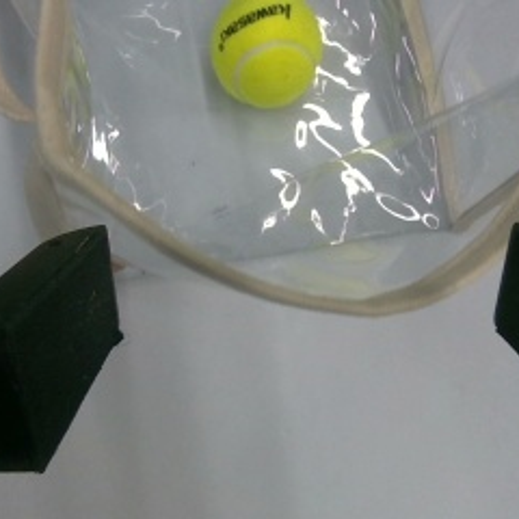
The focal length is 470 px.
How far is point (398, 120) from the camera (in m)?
0.320
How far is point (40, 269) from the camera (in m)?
0.079
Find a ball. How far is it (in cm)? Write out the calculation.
Pixel: (264, 48)
Endpoints: (210, 55), (321, 55)
Size in the image = 321 - 210 = 111 px
True size ≈ 6.5 cm
Distance = focal length * true size / size in the image = 470 * 6.5 / 111 = 27.5 cm
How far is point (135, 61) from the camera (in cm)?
31.9
